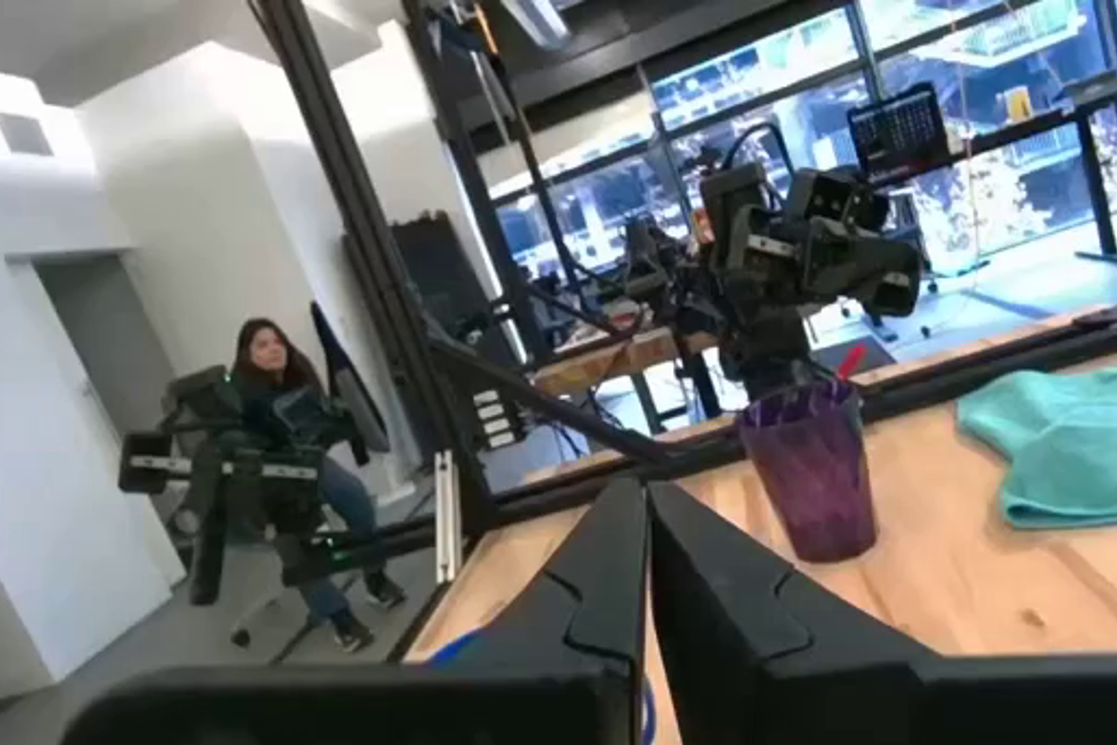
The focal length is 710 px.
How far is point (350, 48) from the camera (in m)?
4.170
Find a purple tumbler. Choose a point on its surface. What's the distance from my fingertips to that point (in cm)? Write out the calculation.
Where the fingertips would meet: pixel (658, 513), depth ≈ 10.9 cm
Purple tumbler: pixel (800, 426), depth ≈ 48.0 cm
Ahead = object depth - fingertip depth = 48.0 - 10.9 = 37.1 cm
Right of the fingertips ≈ 13.2 cm
Down from the fingertips ≈ 0.5 cm
Straight-line distance = sqrt(ahead^2 + right^2 + down^2) = sqrt(37.1^2 + 13.2^2 + 0.5^2) = 39.4 cm
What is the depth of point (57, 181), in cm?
401.2
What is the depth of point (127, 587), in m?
3.862
